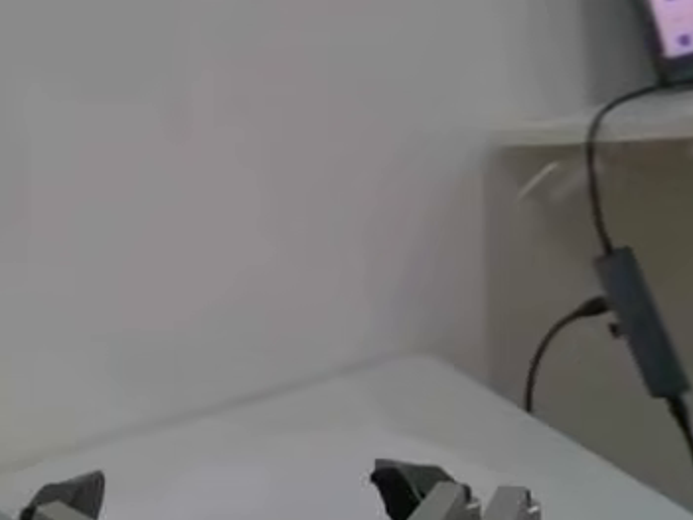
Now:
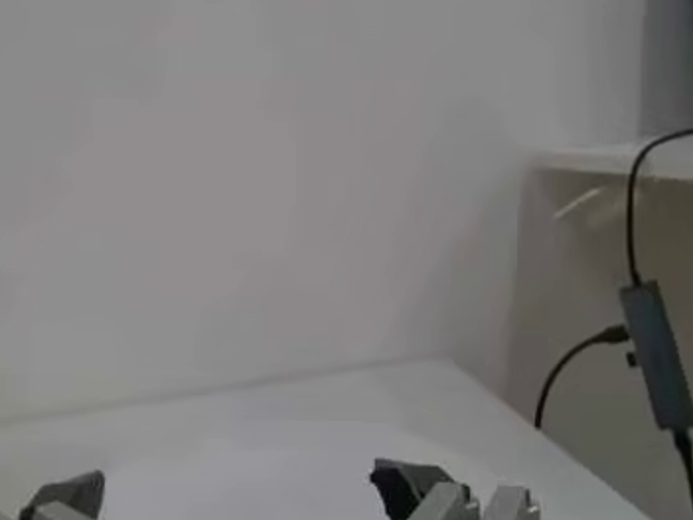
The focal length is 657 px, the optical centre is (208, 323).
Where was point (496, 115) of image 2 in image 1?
[445, 101]
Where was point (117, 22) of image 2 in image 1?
[48, 49]
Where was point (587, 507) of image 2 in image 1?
[590, 489]
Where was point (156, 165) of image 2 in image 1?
[107, 190]
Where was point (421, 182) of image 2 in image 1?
[379, 177]
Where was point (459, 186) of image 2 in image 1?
[417, 176]
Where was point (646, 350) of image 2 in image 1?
[629, 319]
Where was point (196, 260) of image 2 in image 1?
[159, 282]
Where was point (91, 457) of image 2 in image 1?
hidden
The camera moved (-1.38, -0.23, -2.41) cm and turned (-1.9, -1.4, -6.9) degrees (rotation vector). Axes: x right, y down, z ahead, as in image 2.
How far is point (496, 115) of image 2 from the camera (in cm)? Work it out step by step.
Same point in image 1: (445, 101)
Lens distortion: small
Corrected for the turn = (445, 101) rotated by (1.9, 1.4, 6.9) degrees = (493, 106)
Parallax in y = 106 - 115 = -9 px, too small to triangulate
Depth by eye ≈ 68.2 cm
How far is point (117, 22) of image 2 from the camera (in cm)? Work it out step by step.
Same point in image 1: (48, 49)
Lens distortion: small
Corrected for the turn = (48, 49) rotated by (1.9, 1.4, 6.9) degrees = (98, 8)
Parallax in x = 98 - 117 = -19 px
Pixels from centre = 98 - 208 = -110 px
Depth = (focal length · move right - pixels from centre · move ahead) / parallax = (657 · (-1.38) - (-110) · (-2.41)) / (-19) = (-906.66 - 265.1) / (-19) = -1171.76 / (-19) = 61.7 cm
